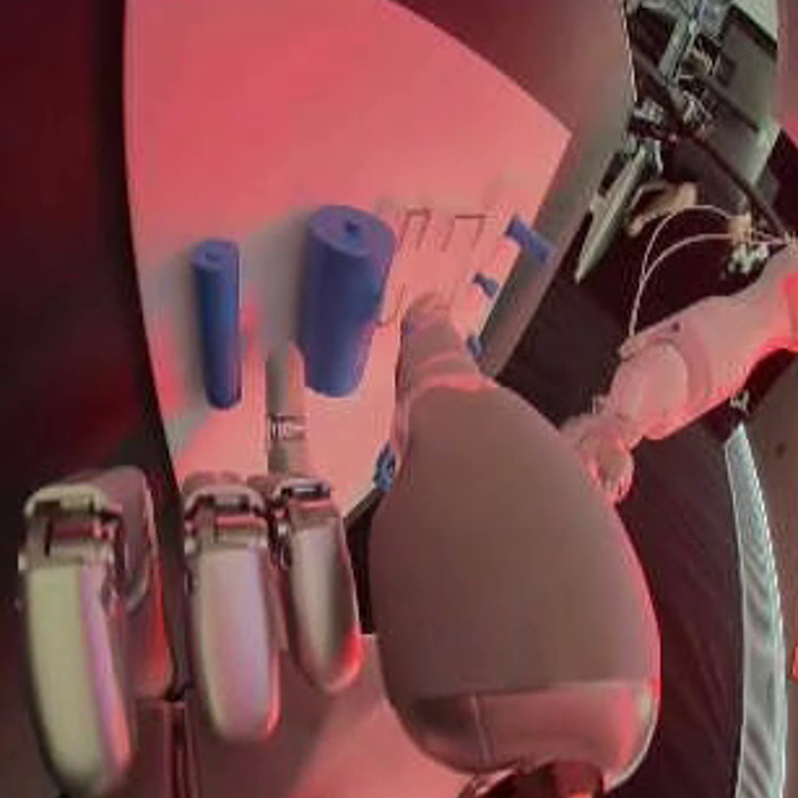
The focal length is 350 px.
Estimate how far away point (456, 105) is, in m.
0.14
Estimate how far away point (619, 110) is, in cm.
37.1
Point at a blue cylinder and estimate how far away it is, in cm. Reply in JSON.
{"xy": [347, 256], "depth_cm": 11.0}
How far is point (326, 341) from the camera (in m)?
0.14
